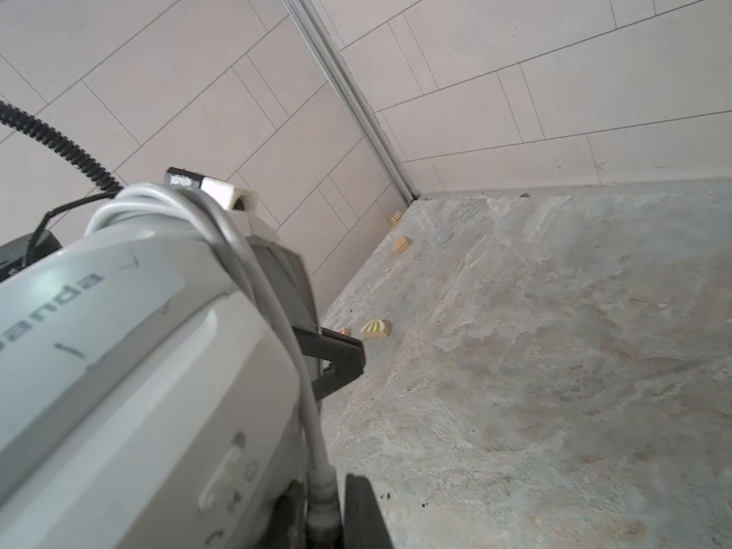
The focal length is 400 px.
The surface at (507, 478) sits 41 centimeters from the camera.
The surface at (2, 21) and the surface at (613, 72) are 83 centimeters apart.
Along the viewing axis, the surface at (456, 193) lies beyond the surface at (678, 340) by 43 centimeters.
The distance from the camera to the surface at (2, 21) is 52 centimeters.
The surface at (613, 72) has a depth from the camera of 53 centimeters.
